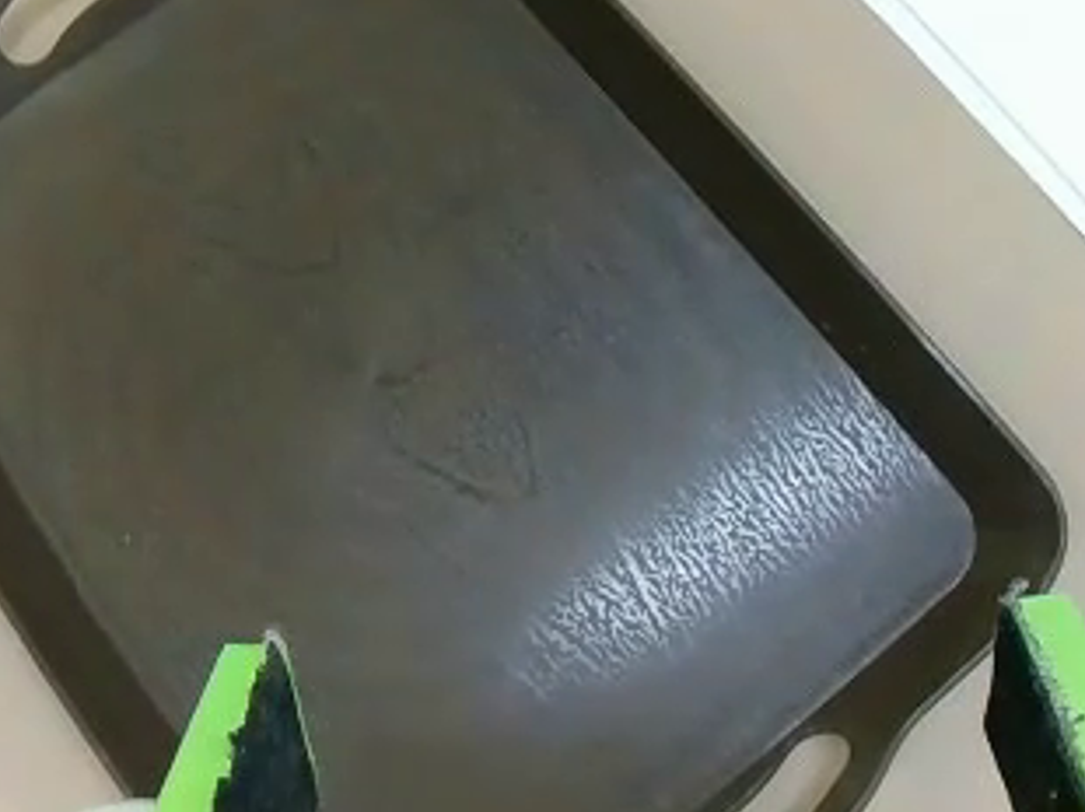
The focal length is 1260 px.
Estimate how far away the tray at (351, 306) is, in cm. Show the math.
True span ≈ 29.3 cm
Edges: (72, 709), (730, 127)
Apparent span = √((730 - 72)² + (709 - 127)²) = 878 px
Depth = focal length · true span / apparent span = 1260 · 29.3 / 878 = 42.0 cm
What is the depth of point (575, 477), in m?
0.410
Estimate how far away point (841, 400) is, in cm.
41.7
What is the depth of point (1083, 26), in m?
0.461
